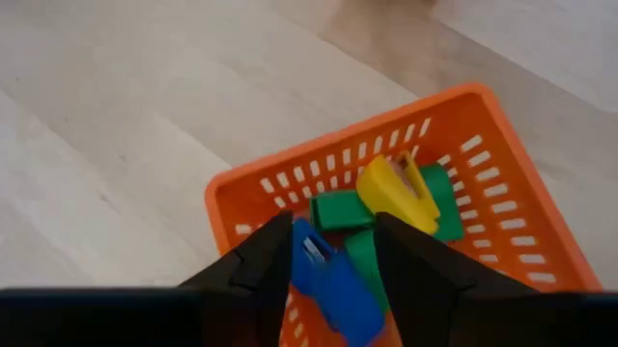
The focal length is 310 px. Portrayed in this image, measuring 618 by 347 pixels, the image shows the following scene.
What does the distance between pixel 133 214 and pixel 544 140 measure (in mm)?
226

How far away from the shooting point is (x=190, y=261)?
0.165 metres

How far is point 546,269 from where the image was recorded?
0.112 meters

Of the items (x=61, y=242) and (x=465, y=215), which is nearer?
(x=465, y=215)

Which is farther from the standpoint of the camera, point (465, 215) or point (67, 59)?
point (67, 59)

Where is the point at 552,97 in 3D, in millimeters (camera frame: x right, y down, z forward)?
(134, -41, 169)

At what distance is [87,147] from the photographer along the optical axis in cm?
18.3

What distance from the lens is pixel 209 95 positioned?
18.4cm

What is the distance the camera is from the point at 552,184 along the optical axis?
15.9 centimetres

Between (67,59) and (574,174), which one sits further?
(67,59)

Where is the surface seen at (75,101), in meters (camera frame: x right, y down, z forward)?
(-0.142, -0.044, 0.191)

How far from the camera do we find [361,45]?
0.602 feet

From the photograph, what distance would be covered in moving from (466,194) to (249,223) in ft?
0.318

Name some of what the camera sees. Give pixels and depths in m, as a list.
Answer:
- blue stapler (311, 253): 0.132 m
- orange basket (502, 183): 0.119 m

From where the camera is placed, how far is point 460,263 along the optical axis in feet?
0.223

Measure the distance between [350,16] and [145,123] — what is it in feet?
0.452

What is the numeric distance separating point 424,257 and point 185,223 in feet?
0.445

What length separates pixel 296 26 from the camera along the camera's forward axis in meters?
0.190
